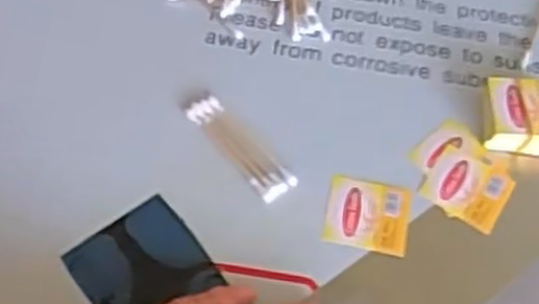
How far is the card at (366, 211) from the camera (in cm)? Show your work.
Opposite edges: (325, 207), (410, 222)
True span ≈ 4.6 cm
Span in pixels = √((410 − 325)² + (222 − 207)²) = 86 px
Focal length ≈ 830 px
Distance = focal length × true span / span in pixels = 830 × 4.6 / 86 = 44.4 cm
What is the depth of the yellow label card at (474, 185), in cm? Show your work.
Opposite edges: (429, 166), (506, 205)
True span ≈ 4.8 cm
Span in pixels = √((506 − 429)² + (205 − 166)²) = 86 px
Distance = focal length × true span / span in pixels = 830 × 4.8 / 86 = 46.3 cm
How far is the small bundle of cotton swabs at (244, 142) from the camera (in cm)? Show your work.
Opposite edges: (188, 95), (285, 194)
True span ≈ 7.7 cm
Span in pixels = √((285 − 188)² + (194 − 95)²) = 139 px
Distance = focal length × true span / span in pixels = 830 × 7.7 / 139 = 46.0 cm
